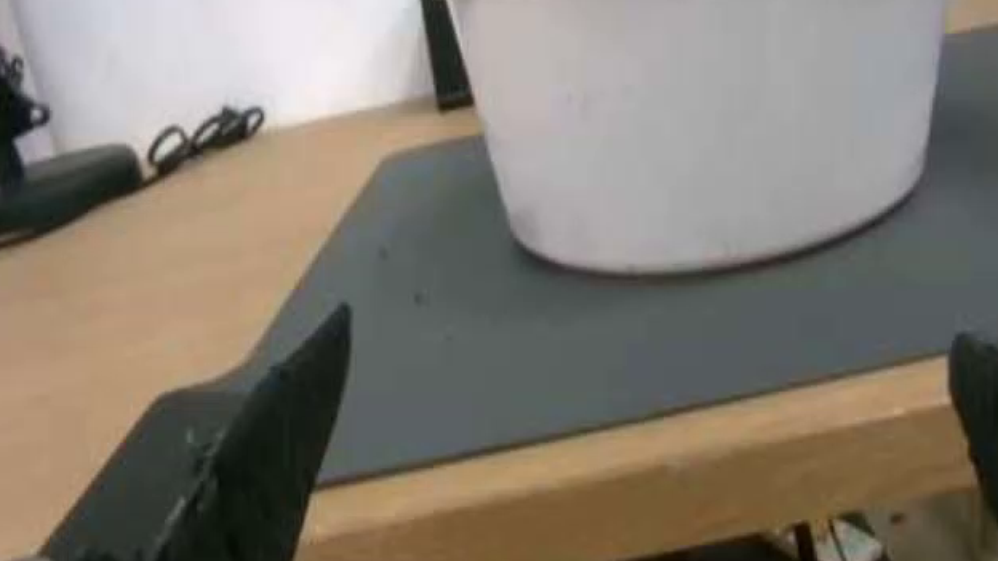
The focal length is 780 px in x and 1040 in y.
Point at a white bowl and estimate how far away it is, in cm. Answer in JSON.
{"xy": [701, 87], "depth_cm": 26.8}
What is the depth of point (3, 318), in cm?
43.6
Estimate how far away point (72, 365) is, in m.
0.36
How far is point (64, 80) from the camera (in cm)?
81.5
